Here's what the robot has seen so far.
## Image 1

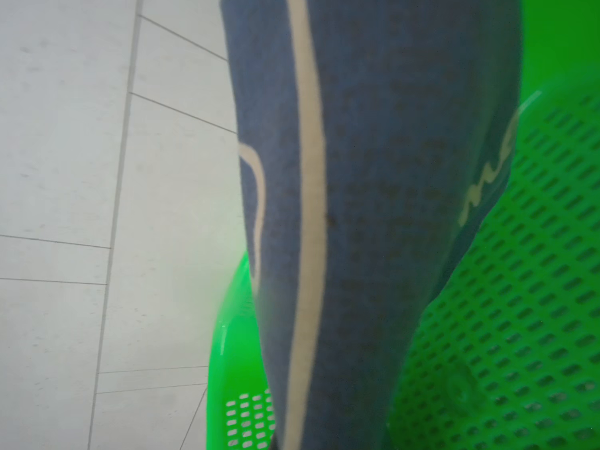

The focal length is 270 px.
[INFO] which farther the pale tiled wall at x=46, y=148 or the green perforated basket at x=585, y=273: pale tiled wall
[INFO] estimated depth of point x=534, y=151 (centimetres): 13.5
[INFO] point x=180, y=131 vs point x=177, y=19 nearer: point x=177, y=19
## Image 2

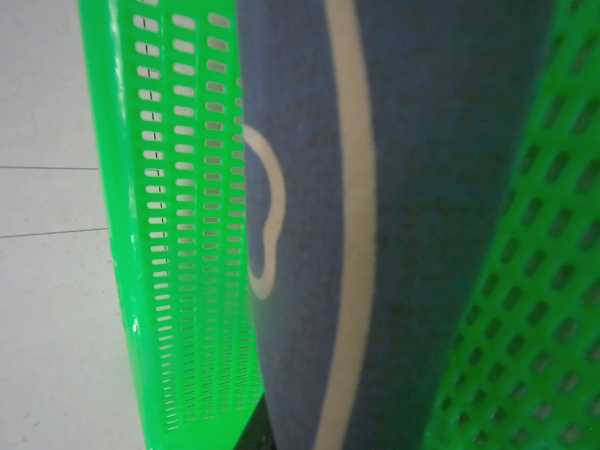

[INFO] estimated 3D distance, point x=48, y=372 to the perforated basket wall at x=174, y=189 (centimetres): 16.9
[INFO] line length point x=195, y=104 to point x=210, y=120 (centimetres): 0.8
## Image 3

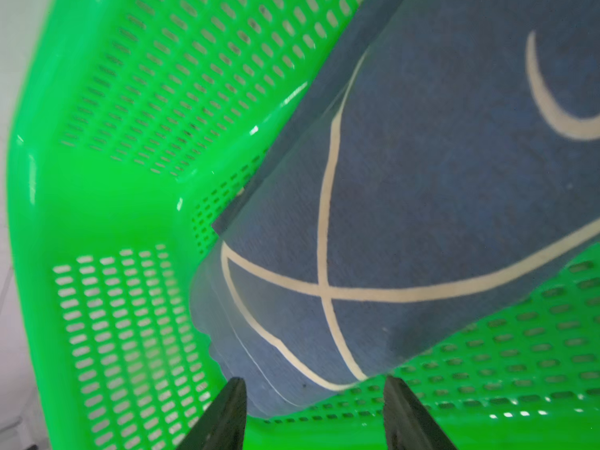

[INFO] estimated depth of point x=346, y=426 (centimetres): 16.0
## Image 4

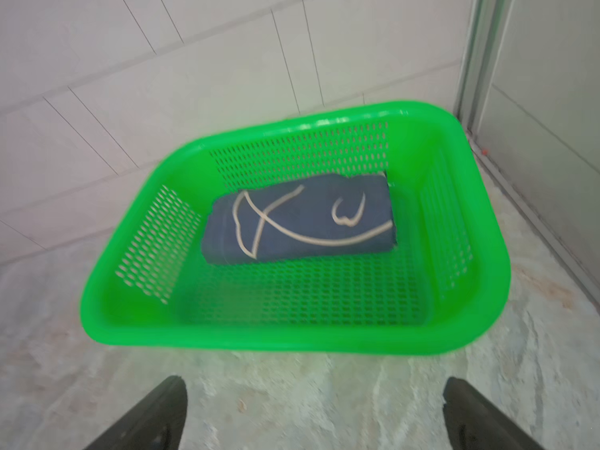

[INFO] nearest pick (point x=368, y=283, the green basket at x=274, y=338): green basket at x=274, y=338
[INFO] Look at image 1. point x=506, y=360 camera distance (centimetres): 12.8
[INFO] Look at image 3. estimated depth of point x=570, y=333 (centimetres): 10.6
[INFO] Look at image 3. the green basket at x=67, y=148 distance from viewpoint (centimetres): 17.5
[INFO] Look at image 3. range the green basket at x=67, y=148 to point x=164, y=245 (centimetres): 8.9
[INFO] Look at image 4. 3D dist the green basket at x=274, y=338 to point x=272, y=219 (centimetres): 16.3
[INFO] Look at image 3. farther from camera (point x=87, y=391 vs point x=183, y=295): point x=183, y=295
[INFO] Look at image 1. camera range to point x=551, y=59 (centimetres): 12.5
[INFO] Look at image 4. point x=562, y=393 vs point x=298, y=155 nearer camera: point x=562, y=393
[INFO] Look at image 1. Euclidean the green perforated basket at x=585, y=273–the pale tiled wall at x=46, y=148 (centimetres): 28.8
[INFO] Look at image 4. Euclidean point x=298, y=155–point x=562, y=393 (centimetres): 35.7
